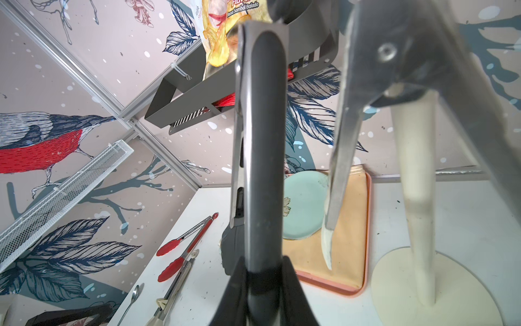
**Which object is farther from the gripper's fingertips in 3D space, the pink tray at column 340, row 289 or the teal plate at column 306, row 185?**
the teal plate

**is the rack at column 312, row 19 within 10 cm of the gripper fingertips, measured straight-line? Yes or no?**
no

